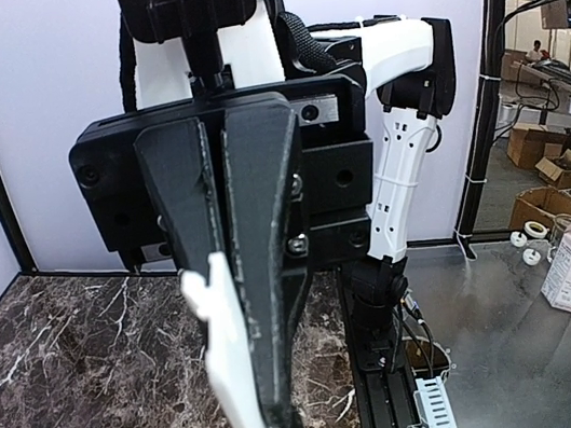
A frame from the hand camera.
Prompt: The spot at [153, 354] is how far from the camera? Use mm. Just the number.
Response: 524

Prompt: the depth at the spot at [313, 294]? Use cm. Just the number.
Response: 63.8

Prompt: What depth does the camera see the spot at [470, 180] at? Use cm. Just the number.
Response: 66.5

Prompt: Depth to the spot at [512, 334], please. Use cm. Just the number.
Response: 51.5

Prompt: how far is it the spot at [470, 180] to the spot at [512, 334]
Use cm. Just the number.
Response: 30.3

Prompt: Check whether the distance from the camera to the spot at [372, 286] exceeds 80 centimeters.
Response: No.

